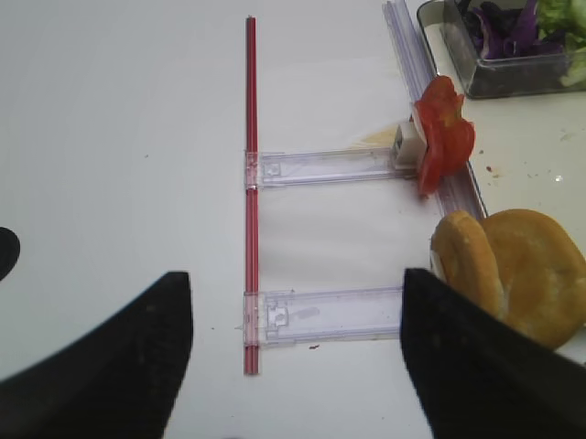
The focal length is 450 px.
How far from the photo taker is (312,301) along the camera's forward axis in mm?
339

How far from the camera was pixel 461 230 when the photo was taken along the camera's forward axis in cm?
26.4

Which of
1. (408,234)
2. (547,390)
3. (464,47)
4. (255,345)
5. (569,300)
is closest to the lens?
(547,390)

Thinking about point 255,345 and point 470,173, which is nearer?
point 255,345

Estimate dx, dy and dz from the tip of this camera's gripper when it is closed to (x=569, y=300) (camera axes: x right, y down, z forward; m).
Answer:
(0.153, 0.029, 0.131)

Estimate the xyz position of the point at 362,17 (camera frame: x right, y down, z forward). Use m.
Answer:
(0.079, -0.209, 0.523)

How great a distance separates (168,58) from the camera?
500 millimetres

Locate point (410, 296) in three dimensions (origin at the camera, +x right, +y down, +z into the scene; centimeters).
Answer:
(2.8, 2.4, 11.0)

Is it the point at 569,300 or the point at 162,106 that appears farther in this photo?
the point at 162,106

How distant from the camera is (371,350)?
318 mm

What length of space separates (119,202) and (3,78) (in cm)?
23.4

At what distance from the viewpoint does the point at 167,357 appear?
10.0cm

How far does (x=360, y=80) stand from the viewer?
1.530 feet

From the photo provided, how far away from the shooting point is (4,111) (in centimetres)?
46.5

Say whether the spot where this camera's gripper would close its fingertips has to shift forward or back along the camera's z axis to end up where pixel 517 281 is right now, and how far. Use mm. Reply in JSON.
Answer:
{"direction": "forward", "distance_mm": 158}

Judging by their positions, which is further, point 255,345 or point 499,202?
point 499,202

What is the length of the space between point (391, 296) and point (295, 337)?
0.078 meters

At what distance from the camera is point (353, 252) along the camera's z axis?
1.178ft

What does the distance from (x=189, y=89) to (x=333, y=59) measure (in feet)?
0.514

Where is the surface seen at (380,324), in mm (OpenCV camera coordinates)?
(63, 92, 327)

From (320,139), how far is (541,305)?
233 millimetres

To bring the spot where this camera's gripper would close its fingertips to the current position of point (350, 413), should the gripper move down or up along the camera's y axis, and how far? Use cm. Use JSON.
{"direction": "down", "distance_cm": 11.4}

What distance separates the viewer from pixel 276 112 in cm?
44.7

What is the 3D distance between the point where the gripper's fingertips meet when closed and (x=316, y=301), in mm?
224

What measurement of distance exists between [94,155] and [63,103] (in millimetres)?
85

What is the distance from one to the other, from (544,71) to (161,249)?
15.00 inches

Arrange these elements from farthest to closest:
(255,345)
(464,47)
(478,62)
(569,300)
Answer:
(464,47) > (478,62) > (255,345) > (569,300)
